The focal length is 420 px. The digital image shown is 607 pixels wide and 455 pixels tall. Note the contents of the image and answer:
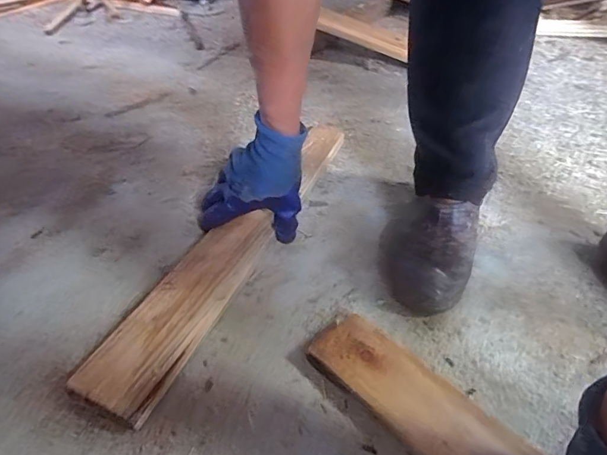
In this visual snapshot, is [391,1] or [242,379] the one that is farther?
[391,1]

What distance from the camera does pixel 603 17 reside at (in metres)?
1.035

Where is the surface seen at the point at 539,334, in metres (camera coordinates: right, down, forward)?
(0.228, 0.103, 0.391)

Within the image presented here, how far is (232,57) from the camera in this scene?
99.6 cm

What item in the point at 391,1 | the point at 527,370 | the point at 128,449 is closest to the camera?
the point at 128,449

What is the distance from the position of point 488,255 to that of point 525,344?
4.69 inches

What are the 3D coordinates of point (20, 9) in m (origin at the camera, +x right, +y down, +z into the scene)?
(-0.863, -0.665, 1.322)

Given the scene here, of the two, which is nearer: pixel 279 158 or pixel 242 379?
pixel 242 379

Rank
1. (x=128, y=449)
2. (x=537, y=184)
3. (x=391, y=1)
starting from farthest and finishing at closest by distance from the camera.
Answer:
(x=391, y=1), (x=537, y=184), (x=128, y=449)

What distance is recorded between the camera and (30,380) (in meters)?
0.373

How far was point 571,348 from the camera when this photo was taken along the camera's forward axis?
381 mm

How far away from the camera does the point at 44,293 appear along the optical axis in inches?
17.66

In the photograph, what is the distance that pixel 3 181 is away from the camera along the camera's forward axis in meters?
0.598

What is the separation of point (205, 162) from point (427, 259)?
1.222 feet

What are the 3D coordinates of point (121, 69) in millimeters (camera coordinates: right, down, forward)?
(-397, -345, 935)

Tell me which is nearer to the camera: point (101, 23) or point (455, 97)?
point (455, 97)

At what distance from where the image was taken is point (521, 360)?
1.220 ft

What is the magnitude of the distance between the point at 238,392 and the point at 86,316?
0.181 meters

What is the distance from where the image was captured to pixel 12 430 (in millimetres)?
340

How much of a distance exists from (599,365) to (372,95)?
2.038ft

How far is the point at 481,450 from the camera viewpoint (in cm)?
29.9

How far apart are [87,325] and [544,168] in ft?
2.056

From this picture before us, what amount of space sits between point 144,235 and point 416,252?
0.323 m
